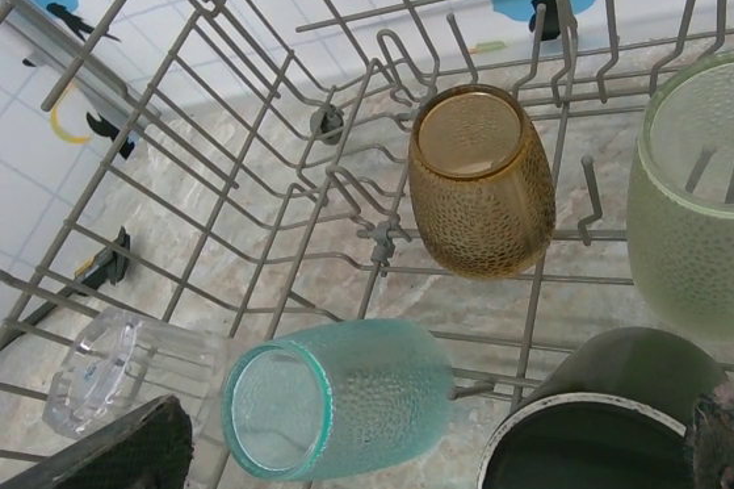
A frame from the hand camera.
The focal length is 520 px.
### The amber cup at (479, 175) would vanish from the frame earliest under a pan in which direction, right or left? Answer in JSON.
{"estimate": "left"}

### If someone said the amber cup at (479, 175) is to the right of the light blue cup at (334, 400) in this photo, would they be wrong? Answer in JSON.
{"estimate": "no"}

